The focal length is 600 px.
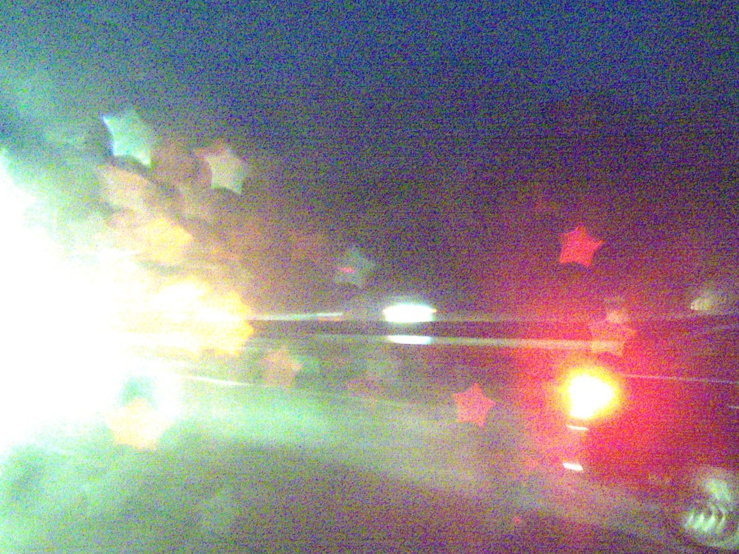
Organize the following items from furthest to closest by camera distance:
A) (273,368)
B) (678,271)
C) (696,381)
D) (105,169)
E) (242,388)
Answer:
(105,169) → (678,271) → (273,368) → (242,388) → (696,381)

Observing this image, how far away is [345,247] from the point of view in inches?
1838

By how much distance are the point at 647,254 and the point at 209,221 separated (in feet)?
112

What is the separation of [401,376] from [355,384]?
3.19 feet

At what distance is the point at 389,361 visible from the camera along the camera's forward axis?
9.82m

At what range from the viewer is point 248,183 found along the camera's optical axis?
51.3 m

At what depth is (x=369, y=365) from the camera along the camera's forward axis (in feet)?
39.1

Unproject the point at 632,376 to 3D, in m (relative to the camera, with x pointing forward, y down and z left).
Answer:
(3.68, 0.61, -1.67)

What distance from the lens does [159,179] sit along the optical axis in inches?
2140

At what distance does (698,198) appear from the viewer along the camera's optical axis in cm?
2553

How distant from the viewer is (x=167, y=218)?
53425mm

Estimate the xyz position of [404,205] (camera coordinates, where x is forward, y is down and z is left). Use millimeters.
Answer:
(37418, -4314, -2191)

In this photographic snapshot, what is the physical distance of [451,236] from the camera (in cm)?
3694

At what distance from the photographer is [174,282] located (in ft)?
95.5

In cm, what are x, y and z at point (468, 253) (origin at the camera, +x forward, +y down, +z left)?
(3583, -136, -596)

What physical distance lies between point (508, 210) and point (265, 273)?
65.3 feet

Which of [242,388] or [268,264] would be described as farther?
[268,264]

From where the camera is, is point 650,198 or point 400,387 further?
point 650,198

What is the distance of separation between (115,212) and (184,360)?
178ft

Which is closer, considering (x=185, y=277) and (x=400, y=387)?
(x=400, y=387)

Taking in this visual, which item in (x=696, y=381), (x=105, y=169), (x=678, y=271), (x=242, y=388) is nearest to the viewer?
(x=696, y=381)

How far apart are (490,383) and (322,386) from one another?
2962 mm

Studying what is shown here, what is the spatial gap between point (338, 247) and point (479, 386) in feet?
102
